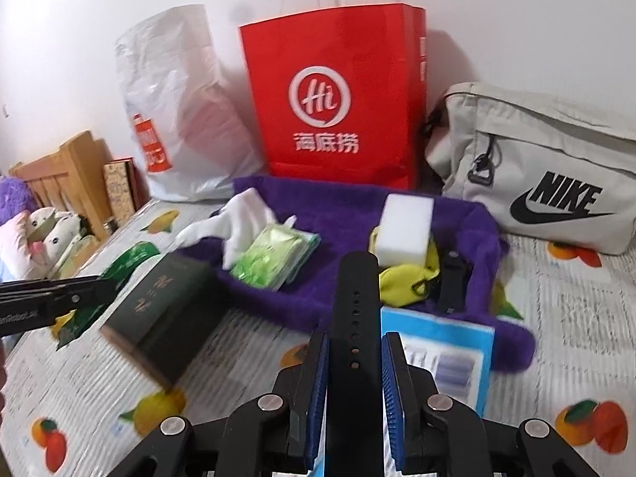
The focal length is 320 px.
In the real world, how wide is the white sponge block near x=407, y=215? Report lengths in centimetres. Somewhere near 5.0 centimetres.
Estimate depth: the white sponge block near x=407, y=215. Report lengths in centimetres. Roughly 32.0 centimetres from the viewpoint.
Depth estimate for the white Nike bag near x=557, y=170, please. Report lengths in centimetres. It's roughly 31.0 centimetres from the lens.
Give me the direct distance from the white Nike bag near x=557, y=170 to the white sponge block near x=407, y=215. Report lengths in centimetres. Just about 19.3 centimetres.
